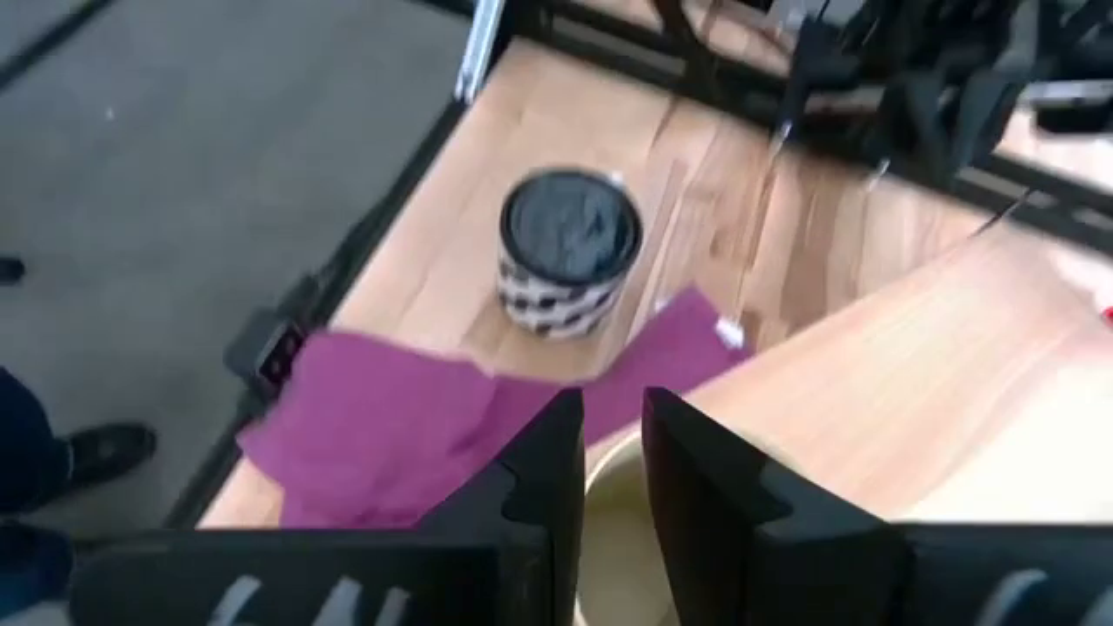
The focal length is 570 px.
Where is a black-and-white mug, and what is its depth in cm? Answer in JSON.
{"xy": [559, 293], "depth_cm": 39.4}
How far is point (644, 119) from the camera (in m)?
0.598
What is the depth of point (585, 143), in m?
0.572
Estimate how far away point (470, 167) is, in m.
0.539
